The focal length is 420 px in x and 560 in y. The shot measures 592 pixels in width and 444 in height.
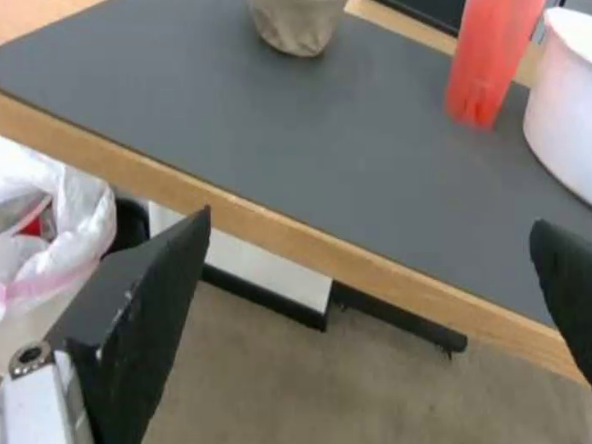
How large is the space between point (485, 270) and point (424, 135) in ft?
0.458

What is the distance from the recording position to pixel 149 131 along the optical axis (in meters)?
0.298

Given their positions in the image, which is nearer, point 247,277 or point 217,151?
point 217,151

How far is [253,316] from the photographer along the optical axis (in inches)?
49.79

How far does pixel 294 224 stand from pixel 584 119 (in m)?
0.265

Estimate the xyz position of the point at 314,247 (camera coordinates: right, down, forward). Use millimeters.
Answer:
(13, 12, 269)

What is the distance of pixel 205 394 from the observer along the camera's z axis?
1073 millimetres

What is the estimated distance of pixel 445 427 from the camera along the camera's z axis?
44.69 inches

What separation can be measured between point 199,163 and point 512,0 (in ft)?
0.945

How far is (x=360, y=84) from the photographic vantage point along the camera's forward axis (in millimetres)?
424

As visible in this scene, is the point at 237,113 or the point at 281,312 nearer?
the point at 237,113

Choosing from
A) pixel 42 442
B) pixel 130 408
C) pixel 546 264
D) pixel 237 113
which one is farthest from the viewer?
pixel 237 113

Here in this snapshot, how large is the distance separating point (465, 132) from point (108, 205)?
2.697ft

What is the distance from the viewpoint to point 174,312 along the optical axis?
109 millimetres

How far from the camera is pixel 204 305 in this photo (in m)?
1.255

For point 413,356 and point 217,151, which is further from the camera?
point 413,356

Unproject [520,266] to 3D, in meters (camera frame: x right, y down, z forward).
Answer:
(0.158, 0.024, 0.280)

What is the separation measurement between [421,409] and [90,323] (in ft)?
3.965

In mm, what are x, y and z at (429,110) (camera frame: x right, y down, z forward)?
(136, -85, 419)

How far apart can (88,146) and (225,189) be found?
3.69 inches

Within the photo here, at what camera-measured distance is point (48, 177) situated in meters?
0.857

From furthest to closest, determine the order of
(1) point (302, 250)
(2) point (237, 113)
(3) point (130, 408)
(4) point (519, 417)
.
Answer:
(4) point (519, 417)
(2) point (237, 113)
(1) point (302, 250)
(3) point (130, 408)

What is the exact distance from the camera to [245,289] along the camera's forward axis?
1283mm
